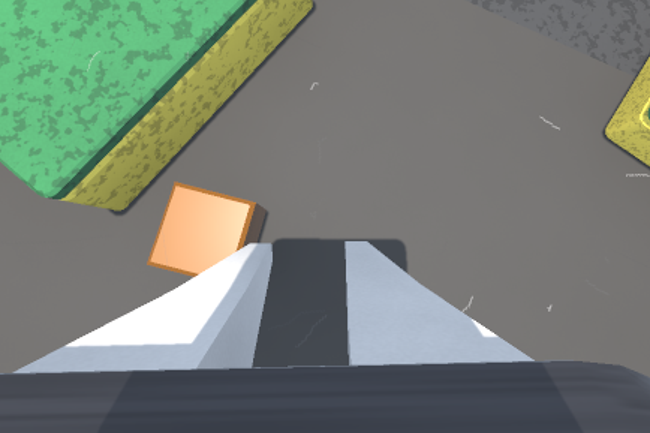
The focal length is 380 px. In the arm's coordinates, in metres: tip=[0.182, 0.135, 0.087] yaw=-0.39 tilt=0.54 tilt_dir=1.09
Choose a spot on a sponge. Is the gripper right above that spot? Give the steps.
Sponge: pixel (119, 29)
Going straight down, the gripper lands at: (310, 249)
Error right in the image ≈ -0.051 m
Error up in the image ≈ 0.060 m
Image right, in the arm's axes = (cos(yaw), sin(yaw)) = (cos(-0.39), sin(-0.39)) = (0.925, -0.380)
Image up, in the arm's axes = (-sin(yaw), cos(yaw)) = (0.380, 0.925)
Move = error right · image right + error up · image up = -0.051 · (0.925, -0.380) + 0.060 · (0.380, 0.925) = (-0.024, 0.075) m
Goal = tip + move = (0.182, 0.135) + (-0.024, 0.075) = (0.158, 0.210) m
Length of the move = √((-0.024)² + 0.075²) = 0.079 m
Lined up (within 0.02 m)? 0.079 ≥ 0.02, so no
